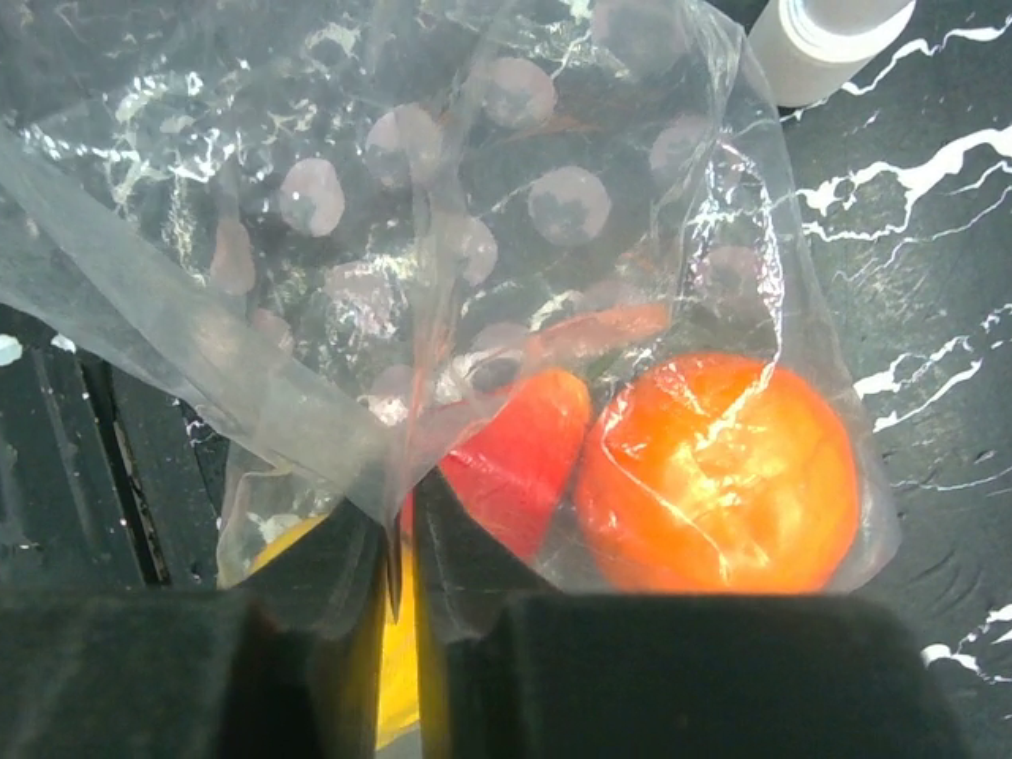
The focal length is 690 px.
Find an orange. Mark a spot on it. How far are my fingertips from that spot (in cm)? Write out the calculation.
Where the fingertips would meet: at (399, 474), depth ≈ 14.9 cm
Orange: at (715, 489), depth ≈ 18.2 cm
Ahead = object depth − fingertip depth = 18.2 − 14.9 = 3.3 cm
Right of the fingertips ≈ 8.4 cm
Down from the fingertips ≈ 0.8 cm
Straight-line distance = √(ahead² + right² + down²) = √(3.3² + 8.4² + 0.8²) = 9.1 cm
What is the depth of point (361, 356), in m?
0.253
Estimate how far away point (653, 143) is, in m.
0.233
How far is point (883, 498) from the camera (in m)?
0.225
